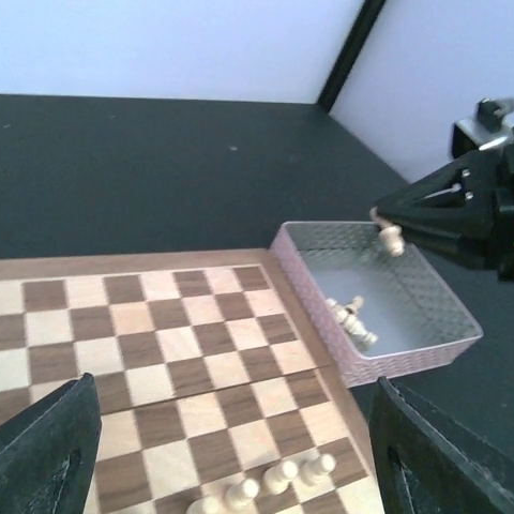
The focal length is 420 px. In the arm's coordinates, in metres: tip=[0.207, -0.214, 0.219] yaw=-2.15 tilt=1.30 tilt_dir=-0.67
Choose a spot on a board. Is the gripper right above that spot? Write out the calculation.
Board: at (205, 356)
Spot straight below the gripper: below the image
Gap right in the image ≈ 0.034 m
Gap up in the image ≈ 0.144 m
Image right, in the arm's axes = (cos(yaw), sin(yaw)) = (cos(-2.15), sin(-2.15)) = (-0.547, -0.837)
Image up, in the arm's axes = (-sin(yaw), cos(yaw)) = (0.837, -0.547)
Move = gap right * image right + gap up * image up = 0.034 * (-0.547, -0.837) + 0.144 * (0.837, -0.547) = (0.102, -0.107) m
Target = tip + move = (0.207, -0.214) + (0.102, -0.107) = (0.309, -0.321) m
Distance to move = sqrt(0.102^2 + (-0.107)^2) = 0.148 m
Lined up (within 0.02 m)? 0.148 >= 0.02, so no
